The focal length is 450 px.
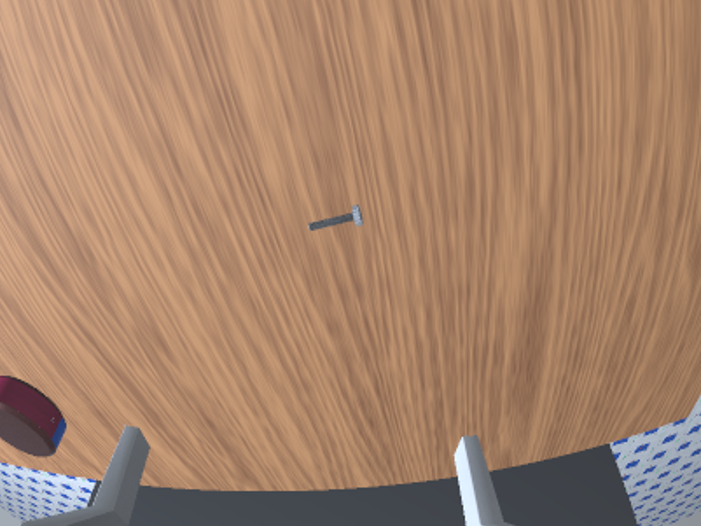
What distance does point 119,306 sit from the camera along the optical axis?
244 mm

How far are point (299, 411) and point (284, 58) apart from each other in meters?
0.23

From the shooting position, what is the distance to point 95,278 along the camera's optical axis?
23.2 centimetres

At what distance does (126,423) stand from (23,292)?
144 millimetres

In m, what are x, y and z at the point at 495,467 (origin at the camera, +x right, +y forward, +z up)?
(0.128, 0.351, -0.180)

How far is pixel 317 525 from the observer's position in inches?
22.02

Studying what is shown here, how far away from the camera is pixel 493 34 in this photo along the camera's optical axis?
0.513 feet

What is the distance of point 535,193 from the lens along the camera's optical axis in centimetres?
19.8

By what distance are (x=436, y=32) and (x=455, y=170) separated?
0.203ft

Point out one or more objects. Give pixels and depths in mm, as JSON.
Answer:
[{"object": "bolt", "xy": [340, 219], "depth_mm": 201}, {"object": "can", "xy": [21, 416], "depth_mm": 279}]

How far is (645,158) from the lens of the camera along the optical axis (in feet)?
0.61

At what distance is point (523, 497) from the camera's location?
1.735ft

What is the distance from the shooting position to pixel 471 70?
0.544 ft

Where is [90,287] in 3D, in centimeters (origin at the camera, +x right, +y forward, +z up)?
(-15.6, 23.6, -1.6)
